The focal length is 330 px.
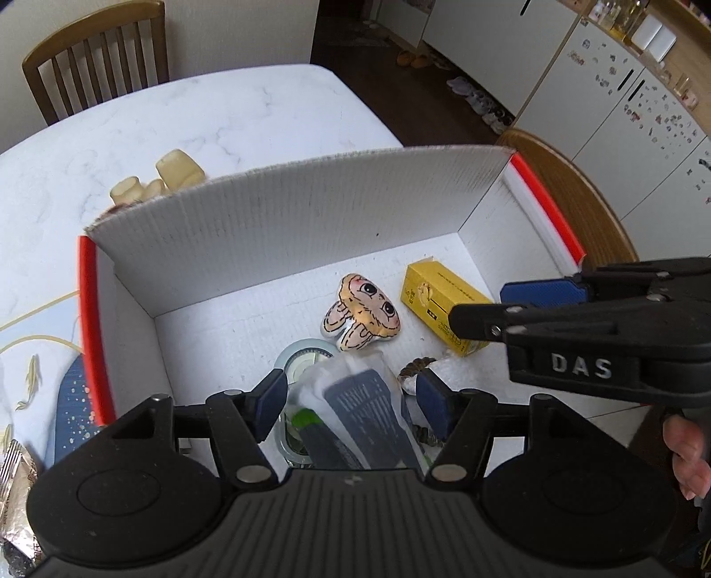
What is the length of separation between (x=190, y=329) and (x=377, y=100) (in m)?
1.862

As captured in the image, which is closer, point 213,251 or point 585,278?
point 585,278

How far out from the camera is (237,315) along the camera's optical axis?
0.756 ft

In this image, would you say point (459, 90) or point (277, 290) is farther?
point (459, 90)

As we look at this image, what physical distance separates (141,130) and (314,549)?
16.32 inches

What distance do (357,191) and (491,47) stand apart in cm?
207.0

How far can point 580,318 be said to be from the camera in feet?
0.305

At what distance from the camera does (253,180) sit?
154mm

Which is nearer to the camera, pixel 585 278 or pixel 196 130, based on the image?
pixel 585 278

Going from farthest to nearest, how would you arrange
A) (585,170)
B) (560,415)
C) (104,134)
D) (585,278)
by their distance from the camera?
(585,170), (104,134), (585,278), (560,415)

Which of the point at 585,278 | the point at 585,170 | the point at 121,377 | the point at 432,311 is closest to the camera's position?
the point at 121,377

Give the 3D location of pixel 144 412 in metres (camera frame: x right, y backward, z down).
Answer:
(-0.061, -0.080, 0.034)

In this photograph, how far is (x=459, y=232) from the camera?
0.300 metres

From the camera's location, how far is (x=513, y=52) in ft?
4.397

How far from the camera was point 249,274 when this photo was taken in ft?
0.741

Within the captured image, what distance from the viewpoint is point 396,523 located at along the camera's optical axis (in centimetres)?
4.7

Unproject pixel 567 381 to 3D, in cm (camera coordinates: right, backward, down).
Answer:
(7.1, -9.0, 2.8)

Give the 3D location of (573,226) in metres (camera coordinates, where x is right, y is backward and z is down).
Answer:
(0.328, -0.405, -0.102)

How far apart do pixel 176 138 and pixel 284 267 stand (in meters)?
0.213

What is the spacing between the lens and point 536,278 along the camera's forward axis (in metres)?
0.226

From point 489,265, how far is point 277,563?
0.917 feet

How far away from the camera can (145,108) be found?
1.009ft

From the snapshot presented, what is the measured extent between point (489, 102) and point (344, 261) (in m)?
2.098
